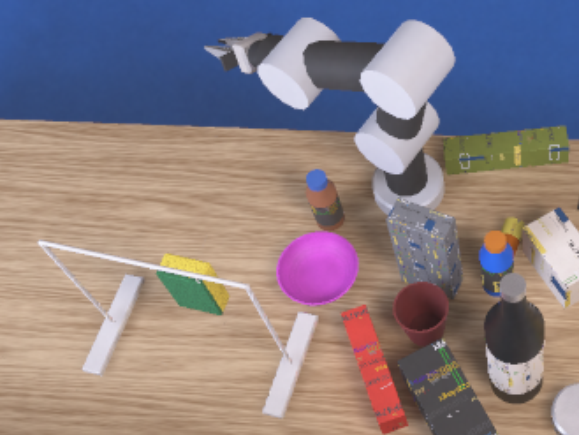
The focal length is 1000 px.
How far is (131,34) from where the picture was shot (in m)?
2.83

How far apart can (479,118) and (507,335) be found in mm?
1363

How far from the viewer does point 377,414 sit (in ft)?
4.38

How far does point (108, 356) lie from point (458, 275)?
523mm

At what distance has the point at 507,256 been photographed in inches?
53.21

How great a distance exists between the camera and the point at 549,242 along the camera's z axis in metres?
1.38

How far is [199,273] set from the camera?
1.26m

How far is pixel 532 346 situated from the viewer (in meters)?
1.19

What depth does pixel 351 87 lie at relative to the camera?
4.302 ft

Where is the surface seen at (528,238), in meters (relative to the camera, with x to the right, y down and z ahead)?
(0.340, 0.029, 1.396)

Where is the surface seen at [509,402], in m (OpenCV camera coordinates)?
(0.302, 0.257, 1.347)

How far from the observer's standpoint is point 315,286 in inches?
59.23

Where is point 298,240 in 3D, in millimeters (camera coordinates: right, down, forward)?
(14, 35, 1522)

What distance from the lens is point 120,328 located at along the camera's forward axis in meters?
1.53
